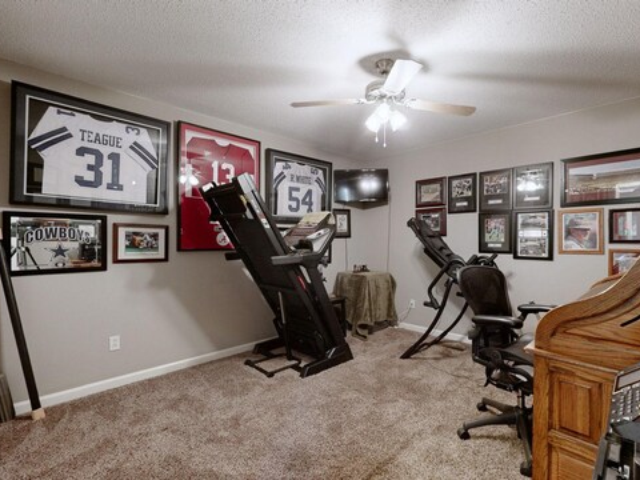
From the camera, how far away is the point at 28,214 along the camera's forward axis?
2.62 m

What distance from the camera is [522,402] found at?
75.3 inches

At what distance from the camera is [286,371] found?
10.3 feet

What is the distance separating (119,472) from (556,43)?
11.7 feet

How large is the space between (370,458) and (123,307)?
234cm

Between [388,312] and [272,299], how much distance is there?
177cm

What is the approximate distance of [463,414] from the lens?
2.30 m

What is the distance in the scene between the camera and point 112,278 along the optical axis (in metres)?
2.94

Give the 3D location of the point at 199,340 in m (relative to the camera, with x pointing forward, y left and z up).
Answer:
(3.41, 1.17, -1.00)

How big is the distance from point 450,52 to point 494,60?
347mm

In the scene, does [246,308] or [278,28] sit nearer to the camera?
[278,28]

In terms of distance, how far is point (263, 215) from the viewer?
271cm

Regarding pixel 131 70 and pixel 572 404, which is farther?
pixel 131 70

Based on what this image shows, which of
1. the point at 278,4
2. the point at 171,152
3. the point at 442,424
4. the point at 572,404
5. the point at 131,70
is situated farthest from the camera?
the point at 171,152

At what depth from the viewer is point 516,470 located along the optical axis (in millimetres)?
1710

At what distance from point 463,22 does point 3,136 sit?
3173 millimetres

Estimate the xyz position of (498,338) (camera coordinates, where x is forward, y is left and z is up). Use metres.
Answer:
(2.14, -1.20, -0.66)

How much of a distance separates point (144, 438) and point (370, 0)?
9.42ft

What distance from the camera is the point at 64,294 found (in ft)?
8.96

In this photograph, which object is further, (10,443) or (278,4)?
(10,443)

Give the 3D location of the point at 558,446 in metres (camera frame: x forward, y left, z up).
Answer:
(1.11, -0.84, -0.73)

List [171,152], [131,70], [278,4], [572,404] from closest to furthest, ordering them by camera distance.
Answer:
[572,404] → [278,4] → [131,70] → [171,152]

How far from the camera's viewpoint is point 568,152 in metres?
3.09
